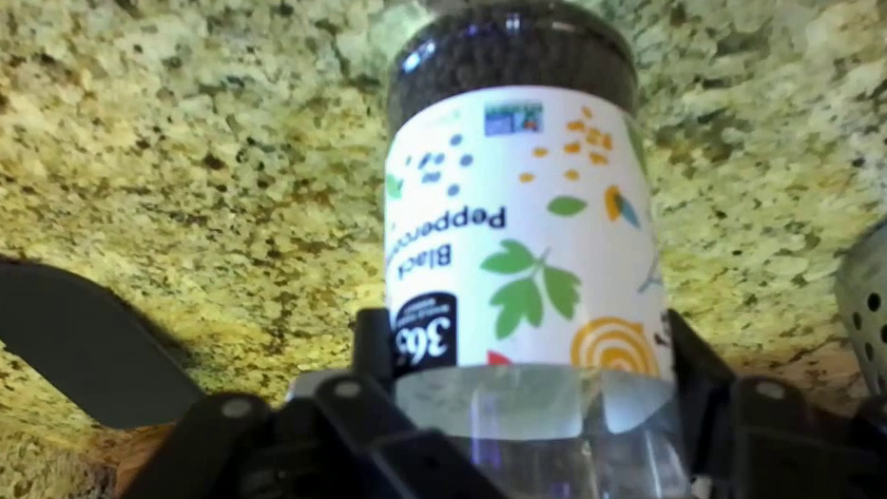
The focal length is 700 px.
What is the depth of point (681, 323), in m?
0.153
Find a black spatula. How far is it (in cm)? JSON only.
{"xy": [55, 316], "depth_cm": 37.5}
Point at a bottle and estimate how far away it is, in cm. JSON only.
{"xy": [520, 244], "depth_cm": 13.6}
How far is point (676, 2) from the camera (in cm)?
21.6
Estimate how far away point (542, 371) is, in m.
0.127
